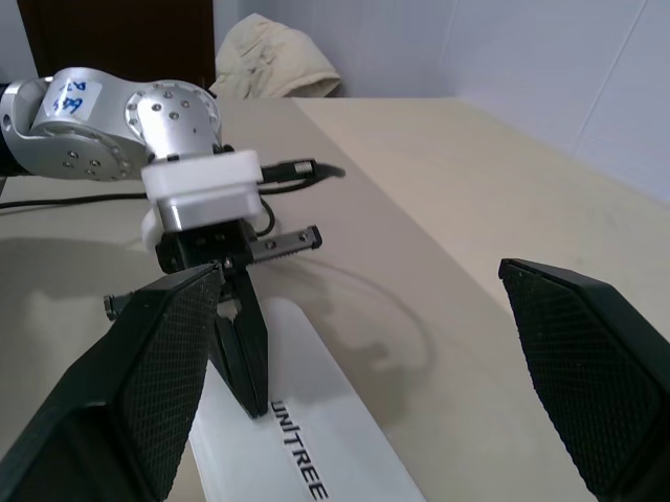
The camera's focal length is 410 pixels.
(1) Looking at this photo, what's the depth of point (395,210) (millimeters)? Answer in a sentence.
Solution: The distance from the camera to point (395,210) is 447 mm.
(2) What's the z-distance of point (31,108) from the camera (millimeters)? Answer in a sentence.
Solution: From where the picture was taken, point (31,108) is about 239 mm away.
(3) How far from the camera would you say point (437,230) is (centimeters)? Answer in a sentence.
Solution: The z-distance from the camera to point (437,230) is 42.3 cm.
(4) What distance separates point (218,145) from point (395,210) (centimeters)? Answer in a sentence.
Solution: The vector from point (218,145) to point (395,210) has a length of 25.1 cm.
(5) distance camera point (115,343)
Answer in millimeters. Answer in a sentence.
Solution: Looking through the camera, point (115,343) is about 64 mm away.
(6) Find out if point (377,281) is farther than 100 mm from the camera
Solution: Yes
